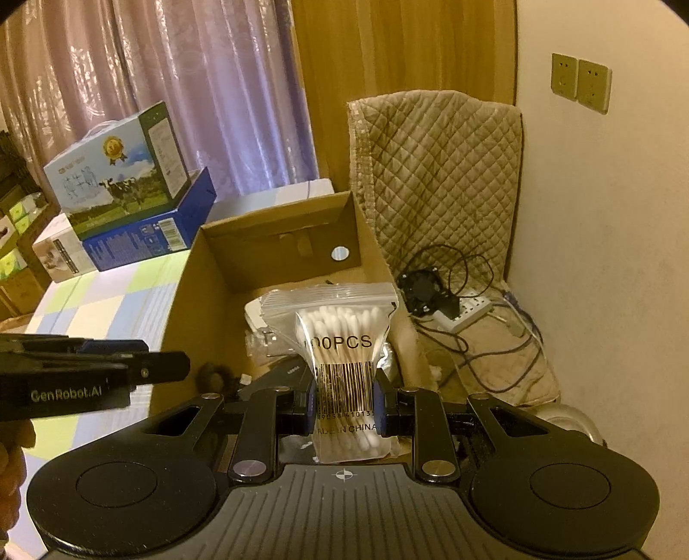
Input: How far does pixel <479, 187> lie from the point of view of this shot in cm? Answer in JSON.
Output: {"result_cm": 69.5}
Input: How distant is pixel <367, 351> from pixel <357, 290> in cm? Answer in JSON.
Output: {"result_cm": 3.6}
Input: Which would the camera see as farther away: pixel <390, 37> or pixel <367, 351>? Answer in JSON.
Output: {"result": "pixel <390, 37>"}
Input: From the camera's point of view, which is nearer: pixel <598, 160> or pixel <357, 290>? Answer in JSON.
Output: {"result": "pixel <357, 290>"}
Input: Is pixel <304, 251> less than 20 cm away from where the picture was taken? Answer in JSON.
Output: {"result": false}
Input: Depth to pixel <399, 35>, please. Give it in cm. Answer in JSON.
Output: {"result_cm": 49.9}
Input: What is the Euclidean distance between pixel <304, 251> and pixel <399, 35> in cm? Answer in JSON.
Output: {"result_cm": 51.1}
